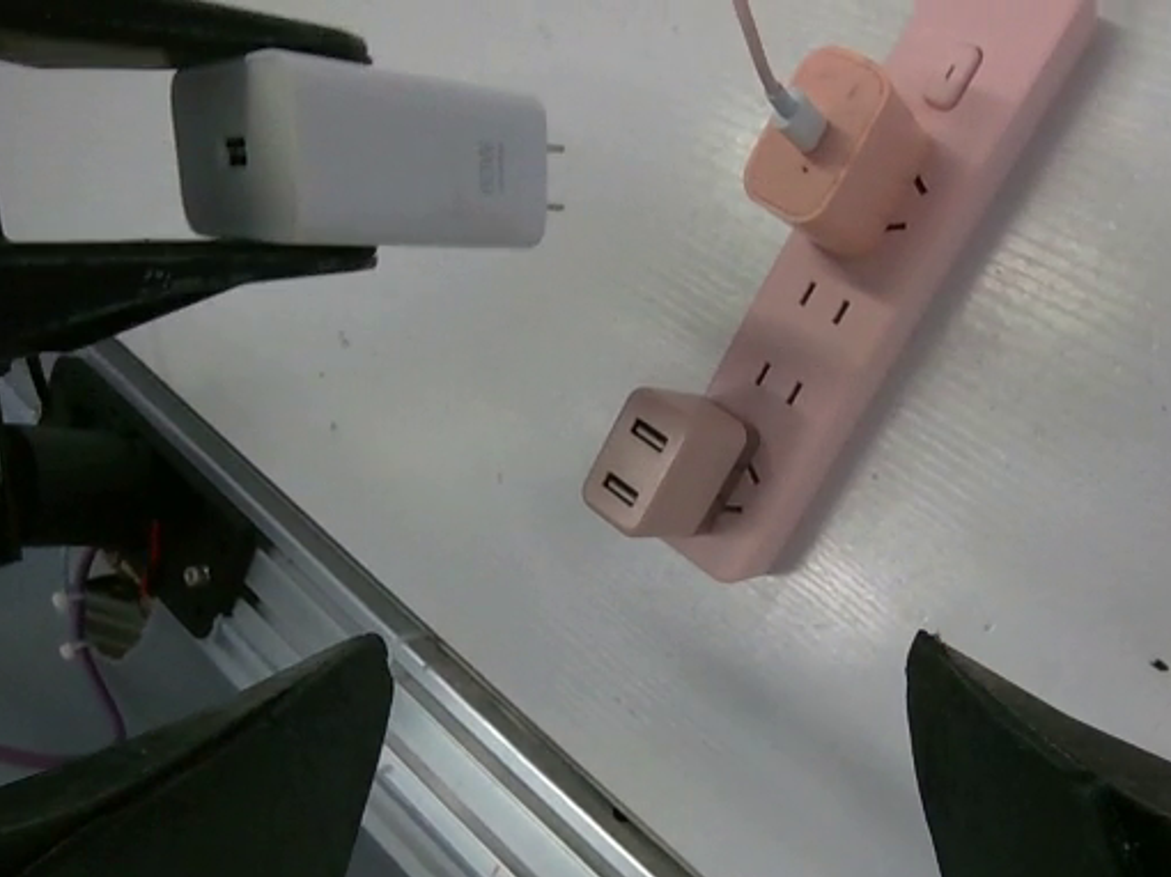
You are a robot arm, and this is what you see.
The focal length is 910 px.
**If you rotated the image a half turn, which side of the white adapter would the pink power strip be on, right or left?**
Left.

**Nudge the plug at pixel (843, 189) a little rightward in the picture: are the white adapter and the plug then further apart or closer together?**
Further apart.

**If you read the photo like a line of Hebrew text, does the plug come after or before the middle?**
Before.

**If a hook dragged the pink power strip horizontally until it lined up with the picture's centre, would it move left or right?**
Left.

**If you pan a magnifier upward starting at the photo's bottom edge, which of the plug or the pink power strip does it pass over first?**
The pink power strip.

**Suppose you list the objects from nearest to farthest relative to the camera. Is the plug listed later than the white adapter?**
Yes.

